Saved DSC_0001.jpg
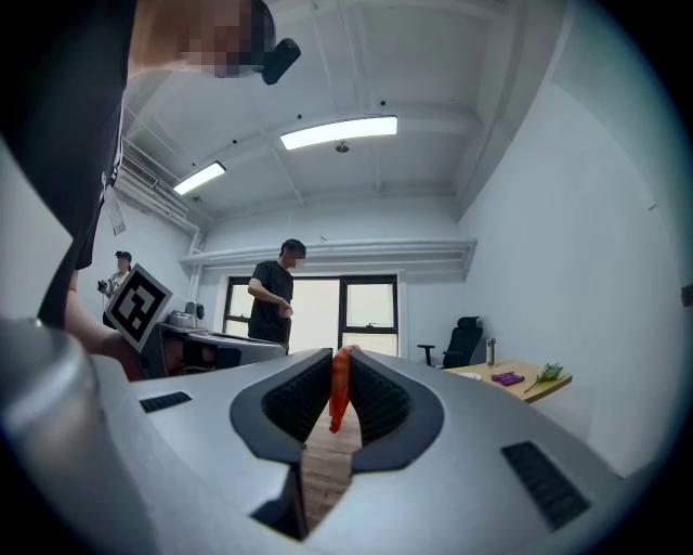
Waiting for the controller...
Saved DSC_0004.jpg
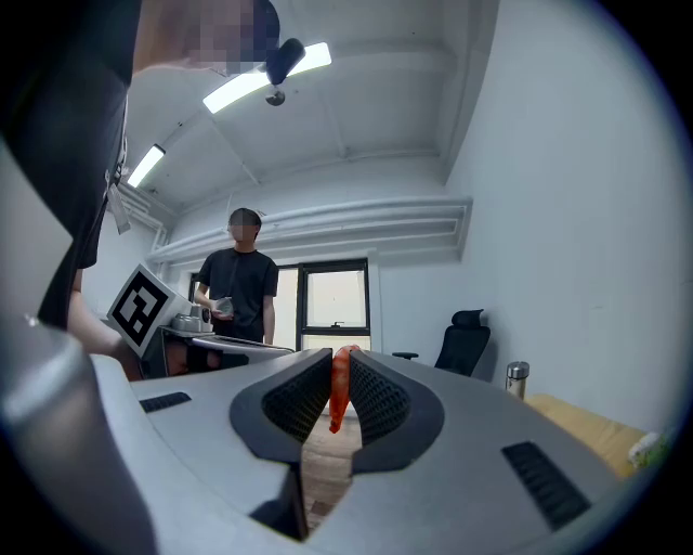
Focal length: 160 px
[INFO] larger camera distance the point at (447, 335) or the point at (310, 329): the point at (310, 329)
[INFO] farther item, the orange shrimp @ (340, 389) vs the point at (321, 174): the point at (321, 174)
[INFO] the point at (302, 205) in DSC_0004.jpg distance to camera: 2.04 m
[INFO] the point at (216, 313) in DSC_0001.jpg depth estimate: 2.88 m
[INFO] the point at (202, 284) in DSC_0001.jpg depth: 3.13 m
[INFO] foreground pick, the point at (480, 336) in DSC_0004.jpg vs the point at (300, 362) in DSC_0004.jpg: the point at (300, 362) in DSC_0004.jpg
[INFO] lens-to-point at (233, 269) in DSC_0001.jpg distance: 3.05 m
